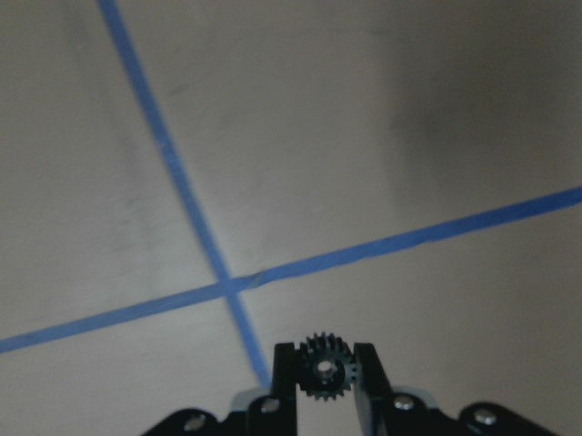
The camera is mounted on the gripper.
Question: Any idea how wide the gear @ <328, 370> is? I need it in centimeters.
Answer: 1.8cm.

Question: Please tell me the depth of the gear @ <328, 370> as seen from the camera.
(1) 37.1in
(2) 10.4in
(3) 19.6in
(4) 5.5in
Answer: 4

